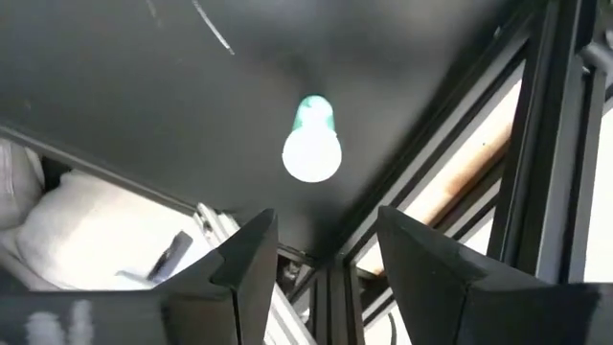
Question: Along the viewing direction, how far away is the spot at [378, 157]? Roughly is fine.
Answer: 0.22 metres.

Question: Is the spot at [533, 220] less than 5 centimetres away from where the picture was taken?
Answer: No.

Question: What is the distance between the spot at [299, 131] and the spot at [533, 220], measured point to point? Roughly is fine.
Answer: 0.10 metres.

